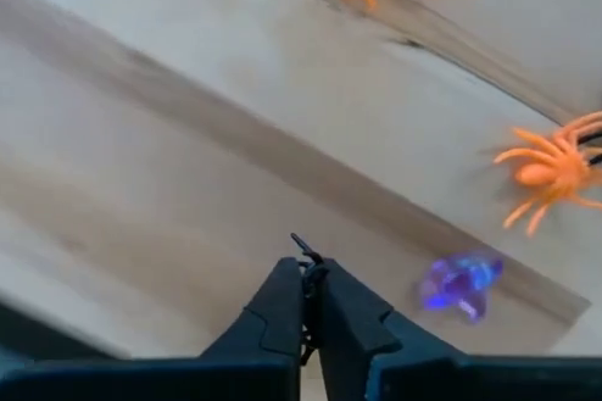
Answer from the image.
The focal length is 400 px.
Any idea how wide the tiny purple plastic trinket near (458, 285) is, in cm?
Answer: 2.0 centimetres
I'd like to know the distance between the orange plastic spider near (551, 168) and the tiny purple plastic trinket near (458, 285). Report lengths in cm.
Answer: 4.2 centimetres
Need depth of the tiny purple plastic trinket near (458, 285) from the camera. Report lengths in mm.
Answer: 121 millimetres
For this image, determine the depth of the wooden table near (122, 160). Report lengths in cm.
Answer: 11.7 centimetres
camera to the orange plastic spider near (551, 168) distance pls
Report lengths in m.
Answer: 0.107 metres
